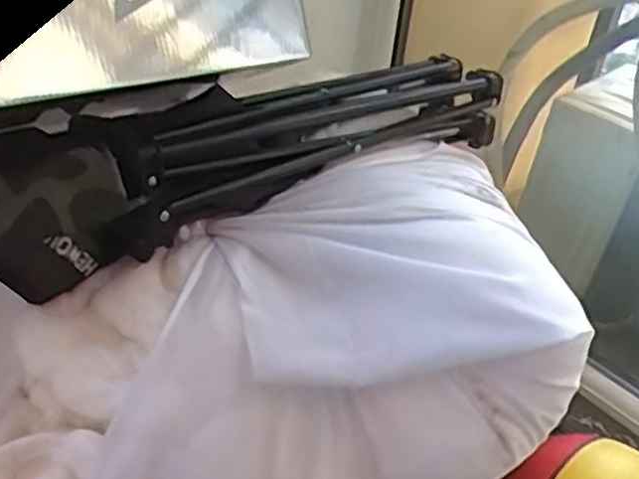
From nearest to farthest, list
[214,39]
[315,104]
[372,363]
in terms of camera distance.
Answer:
[372,363], [315,104], [214,39]

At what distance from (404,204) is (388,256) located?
71mm

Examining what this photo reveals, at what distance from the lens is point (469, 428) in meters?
0.574

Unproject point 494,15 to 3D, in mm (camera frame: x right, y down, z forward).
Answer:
(281, -361, 1151)

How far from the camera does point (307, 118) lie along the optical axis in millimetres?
664

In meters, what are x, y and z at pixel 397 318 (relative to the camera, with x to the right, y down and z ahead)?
(0.059, 0.060, 0.542)

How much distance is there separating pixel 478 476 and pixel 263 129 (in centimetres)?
35.0

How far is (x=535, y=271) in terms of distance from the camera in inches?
22.36

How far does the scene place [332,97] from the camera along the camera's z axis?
67.1 cm

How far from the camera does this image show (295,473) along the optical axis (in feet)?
1.717

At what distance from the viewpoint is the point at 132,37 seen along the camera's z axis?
1239 millimetres

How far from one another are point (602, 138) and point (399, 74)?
0.378 m

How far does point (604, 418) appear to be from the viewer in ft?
2.914

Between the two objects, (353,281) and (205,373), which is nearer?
(205,373)

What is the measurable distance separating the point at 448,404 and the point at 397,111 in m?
0.350

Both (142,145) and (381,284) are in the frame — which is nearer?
(142,145)

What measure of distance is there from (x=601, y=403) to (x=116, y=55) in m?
0.899

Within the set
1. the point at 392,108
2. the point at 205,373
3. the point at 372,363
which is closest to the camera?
the point at 205,373

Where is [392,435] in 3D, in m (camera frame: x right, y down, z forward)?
(0.056, 0.152, 0.552)

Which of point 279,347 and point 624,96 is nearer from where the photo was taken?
point 279,347

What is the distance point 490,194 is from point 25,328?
1.450ft

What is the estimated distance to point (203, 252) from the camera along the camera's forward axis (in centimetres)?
55.8

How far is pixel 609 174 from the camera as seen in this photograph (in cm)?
99.9
